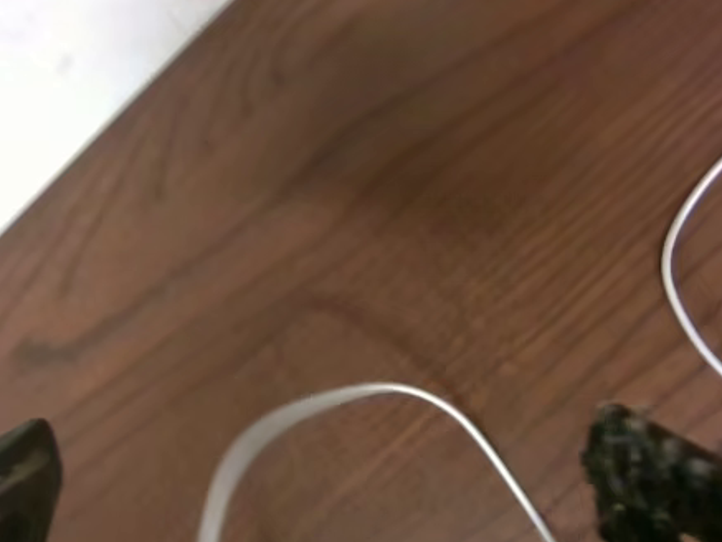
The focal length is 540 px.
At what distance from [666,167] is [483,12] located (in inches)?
4.13

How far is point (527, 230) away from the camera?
0.230 meters

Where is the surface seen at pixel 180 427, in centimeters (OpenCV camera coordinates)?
(-8.6, 7.4, 24.7)

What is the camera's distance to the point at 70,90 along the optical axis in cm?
25.8

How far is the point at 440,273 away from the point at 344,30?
5.16 inches

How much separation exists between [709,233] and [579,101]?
2.87 inches

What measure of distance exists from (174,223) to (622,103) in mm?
211

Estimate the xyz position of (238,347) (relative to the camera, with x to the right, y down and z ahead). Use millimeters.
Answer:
(-58, 36, 248)

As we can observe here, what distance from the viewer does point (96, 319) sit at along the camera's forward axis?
26.7 centimetres

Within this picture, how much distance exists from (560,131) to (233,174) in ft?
0.496

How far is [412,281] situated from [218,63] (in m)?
0.157

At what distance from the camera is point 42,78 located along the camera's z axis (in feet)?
0.797

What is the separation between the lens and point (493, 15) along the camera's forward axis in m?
0.251

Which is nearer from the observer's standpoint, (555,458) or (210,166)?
(555,458)

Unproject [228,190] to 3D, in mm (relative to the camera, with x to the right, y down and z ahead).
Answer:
(-67, -40, 264)

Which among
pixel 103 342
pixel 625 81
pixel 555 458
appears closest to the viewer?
pixel 555 458

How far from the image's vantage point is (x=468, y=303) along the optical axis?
23.0 cm

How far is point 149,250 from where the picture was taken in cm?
26.8

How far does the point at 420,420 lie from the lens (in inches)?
8.87

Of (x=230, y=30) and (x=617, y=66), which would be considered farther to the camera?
(x=230, y=30)

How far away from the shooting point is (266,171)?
0.262 meters

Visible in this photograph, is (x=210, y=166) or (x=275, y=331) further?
(x=210, y=166)

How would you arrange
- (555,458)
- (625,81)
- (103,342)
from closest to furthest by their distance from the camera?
1. (555,458)
2. (625,81)
3. (103,342)
